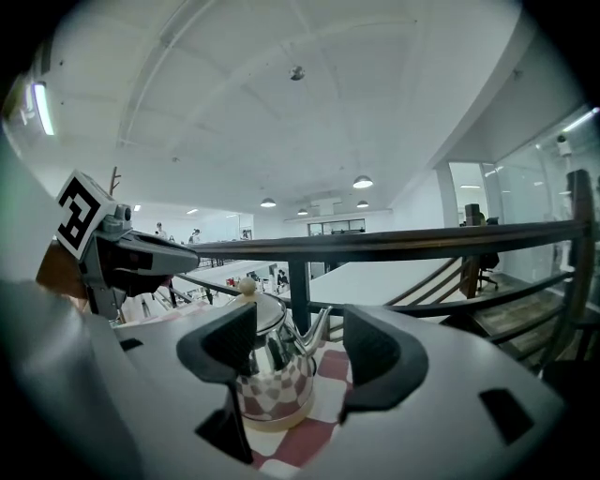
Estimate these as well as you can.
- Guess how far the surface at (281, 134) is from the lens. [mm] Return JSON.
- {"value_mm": 2972}
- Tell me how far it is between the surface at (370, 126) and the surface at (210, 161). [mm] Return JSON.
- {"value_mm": 4365}
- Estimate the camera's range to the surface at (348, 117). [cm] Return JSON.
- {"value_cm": 243.9}
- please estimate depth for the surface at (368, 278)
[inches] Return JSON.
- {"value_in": 67.2}
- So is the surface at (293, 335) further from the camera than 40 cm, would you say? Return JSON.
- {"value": false}
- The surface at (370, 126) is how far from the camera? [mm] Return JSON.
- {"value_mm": 2535}
